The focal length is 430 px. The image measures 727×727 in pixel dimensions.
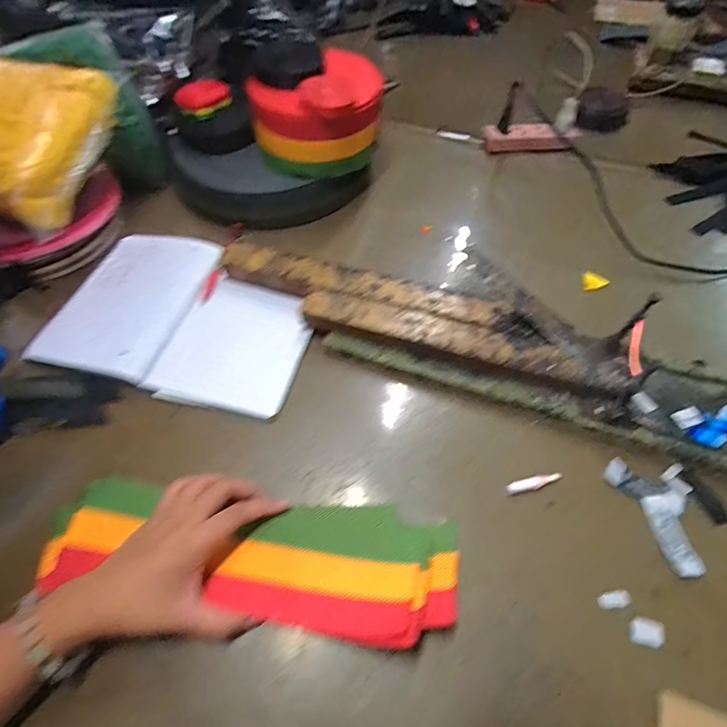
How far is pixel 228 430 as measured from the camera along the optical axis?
42.4cm

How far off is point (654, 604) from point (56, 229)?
69.6 cm

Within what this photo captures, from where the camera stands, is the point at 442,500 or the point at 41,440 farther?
the point at 41,440

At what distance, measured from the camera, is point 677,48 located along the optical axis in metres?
0.789

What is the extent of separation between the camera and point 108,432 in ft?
1.408

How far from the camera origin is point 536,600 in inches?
13.57

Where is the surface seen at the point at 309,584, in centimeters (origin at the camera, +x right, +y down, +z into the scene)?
(-4.2, 17.3, 34.1)

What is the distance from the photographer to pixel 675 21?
30.09 inches

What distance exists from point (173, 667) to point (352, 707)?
0.448ft

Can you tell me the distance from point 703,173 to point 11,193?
2.906 feet

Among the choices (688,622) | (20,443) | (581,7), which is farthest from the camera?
(581,7)

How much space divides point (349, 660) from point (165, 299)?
1.323 ft

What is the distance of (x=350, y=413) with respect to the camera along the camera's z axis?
43.1cm

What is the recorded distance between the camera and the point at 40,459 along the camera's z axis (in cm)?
41.5

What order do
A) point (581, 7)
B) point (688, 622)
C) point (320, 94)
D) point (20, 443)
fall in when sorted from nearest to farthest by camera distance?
point (688, 622), point (20, 443), point (320, 94), point (581, 7)

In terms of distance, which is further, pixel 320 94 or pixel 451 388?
pixel 320 94

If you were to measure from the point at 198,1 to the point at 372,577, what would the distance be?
72.8 cm

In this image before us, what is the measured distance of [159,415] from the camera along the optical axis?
43.6 cm

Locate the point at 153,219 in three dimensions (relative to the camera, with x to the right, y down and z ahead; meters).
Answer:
(-0.286, -0.196, 0.591)

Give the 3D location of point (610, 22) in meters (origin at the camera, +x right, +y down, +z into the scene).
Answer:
(0.550, -0.760, 0.967)

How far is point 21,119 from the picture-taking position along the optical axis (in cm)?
45.7

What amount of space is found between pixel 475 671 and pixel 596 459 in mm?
206
